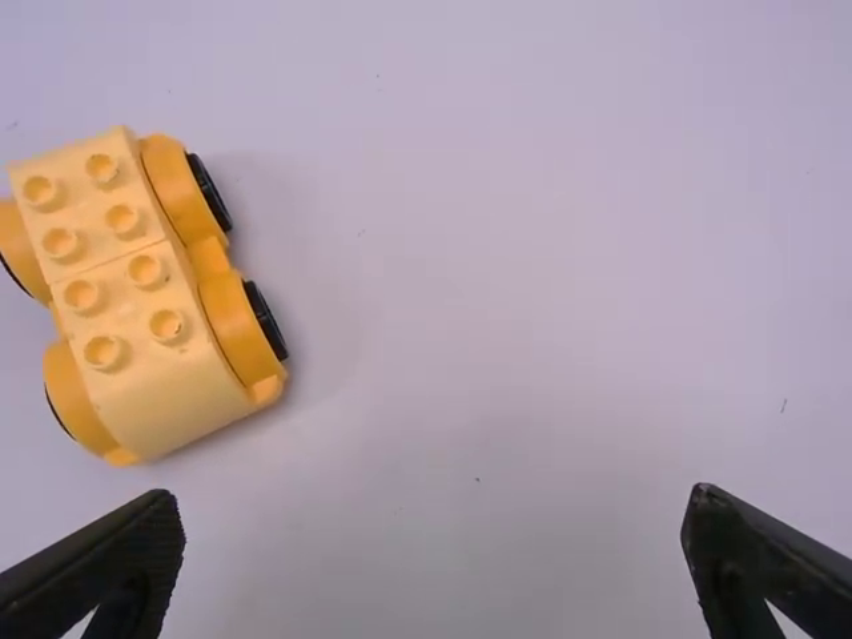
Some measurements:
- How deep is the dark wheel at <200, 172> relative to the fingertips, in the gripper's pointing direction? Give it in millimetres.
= 91
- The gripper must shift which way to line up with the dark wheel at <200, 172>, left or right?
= left
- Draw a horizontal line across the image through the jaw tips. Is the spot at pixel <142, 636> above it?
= no
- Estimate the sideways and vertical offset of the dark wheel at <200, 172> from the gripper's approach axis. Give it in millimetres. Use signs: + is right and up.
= [-70, 46]
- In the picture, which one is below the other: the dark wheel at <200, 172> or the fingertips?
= the fingertips
